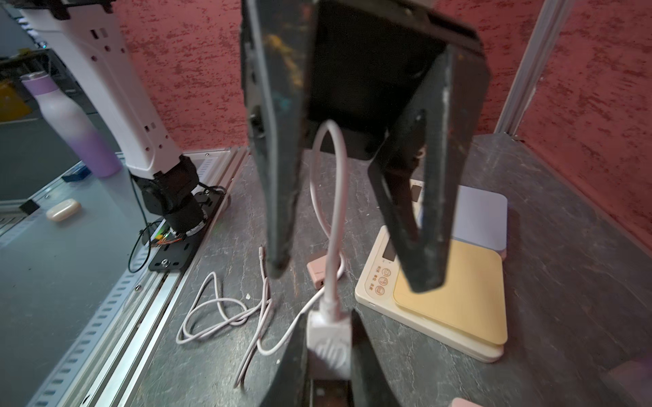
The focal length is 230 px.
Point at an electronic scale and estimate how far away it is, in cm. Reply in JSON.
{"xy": [458, 312], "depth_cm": 27.3}
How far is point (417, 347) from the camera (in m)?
0.28
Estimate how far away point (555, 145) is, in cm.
50.9
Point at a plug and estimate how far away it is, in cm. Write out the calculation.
Pixel: (329, 341)
Edges: (306, 344), (351, 345)
Span in the image = √((351 - 306)² + (345 - 344)²) = 45 px
Real span ≈ 1.4 cm
Distance from the camera = focal length × real span / span in the image = 230 × 1.4 / 45 = 7.2 cm
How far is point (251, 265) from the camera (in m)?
0.40
